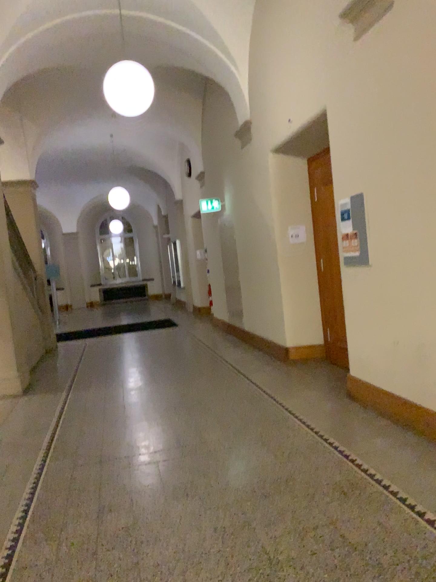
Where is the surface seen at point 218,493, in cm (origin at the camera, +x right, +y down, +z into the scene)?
(1, 126, 292)

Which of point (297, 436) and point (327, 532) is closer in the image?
point (327, 532)

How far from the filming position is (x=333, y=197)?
172 inches

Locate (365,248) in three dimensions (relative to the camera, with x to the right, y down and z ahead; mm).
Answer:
(1245, -308, 4035)

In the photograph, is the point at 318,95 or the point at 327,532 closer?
the point at 327,532

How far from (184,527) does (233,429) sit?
54.9 inches

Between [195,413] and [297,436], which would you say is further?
[195,413]

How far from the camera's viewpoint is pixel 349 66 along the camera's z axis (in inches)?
153

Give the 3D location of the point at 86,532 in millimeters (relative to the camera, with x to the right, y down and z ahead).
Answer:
(-713, 1347, 2627)

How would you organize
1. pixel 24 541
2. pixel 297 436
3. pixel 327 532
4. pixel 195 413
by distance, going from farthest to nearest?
pixel 195 413 > pixel 297 436 > pixel 24 541 > pixel 327 532

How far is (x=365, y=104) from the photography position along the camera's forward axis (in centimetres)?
374

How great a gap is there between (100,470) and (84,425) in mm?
1000

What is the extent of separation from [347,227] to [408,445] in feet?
5.98

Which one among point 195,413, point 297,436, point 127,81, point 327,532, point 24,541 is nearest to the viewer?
point 327,532

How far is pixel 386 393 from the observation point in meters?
3.92

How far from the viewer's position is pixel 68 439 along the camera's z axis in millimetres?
4043

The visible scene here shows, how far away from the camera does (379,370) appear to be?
13.2 feet

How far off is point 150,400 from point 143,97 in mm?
3053

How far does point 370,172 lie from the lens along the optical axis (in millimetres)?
3789

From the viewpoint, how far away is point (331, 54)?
4.12 m

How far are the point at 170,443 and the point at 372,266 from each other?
2156 mm

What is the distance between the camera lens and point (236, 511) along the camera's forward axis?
2684mm

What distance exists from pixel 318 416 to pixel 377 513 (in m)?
1.51
